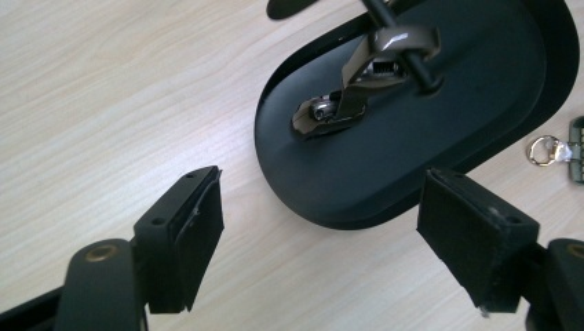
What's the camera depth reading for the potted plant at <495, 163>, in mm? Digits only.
potted plant not found
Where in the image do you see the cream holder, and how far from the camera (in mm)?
not in this picture
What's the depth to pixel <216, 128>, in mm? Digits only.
250
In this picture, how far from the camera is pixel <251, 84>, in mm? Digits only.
255
